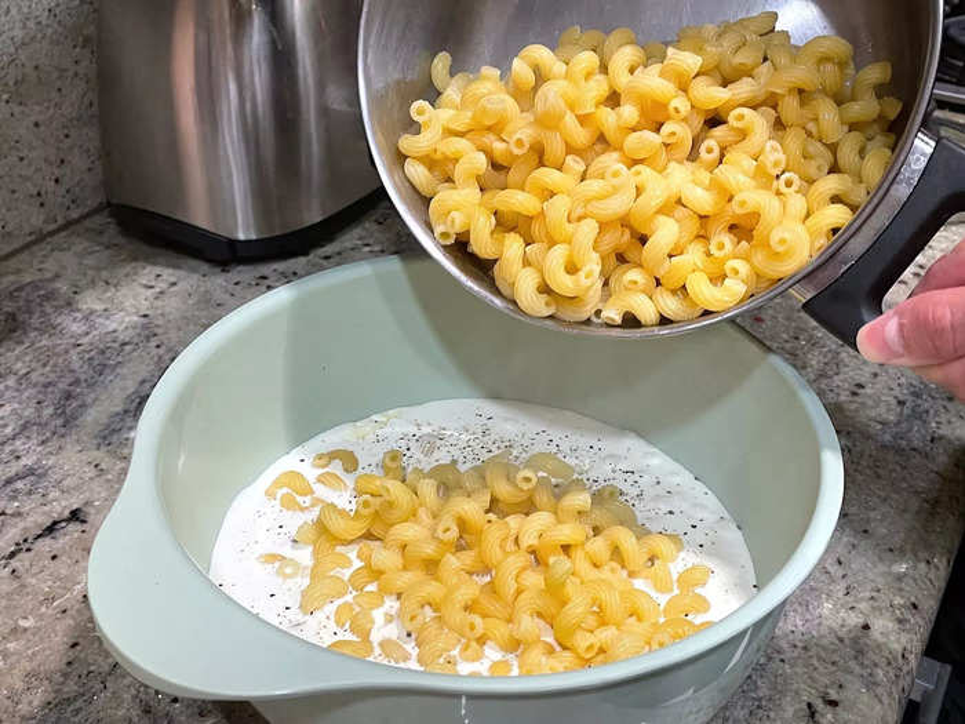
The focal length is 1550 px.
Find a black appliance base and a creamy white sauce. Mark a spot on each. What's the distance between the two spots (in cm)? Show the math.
Black appliance base: at (237, 247), depth ≈ 74.3 cm
Creamy white sauce: at (470, 446), depth ≈ 68.0 cm
Offset across the image ≈ 14.5 cm
Depth offset = 74.3 − 68.0 = 6.3 cm
Distance = √(offset across the image² + depth offset²) = √(14.5² + 6.3²) = 15.8 cm
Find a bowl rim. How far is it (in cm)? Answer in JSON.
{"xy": [320, 658], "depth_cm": 46.8}
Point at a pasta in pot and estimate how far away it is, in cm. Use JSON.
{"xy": [651, 166], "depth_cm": 61.3}
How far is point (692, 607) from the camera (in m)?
0.588
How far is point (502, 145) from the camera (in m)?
0.615
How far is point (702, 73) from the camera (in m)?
0.620
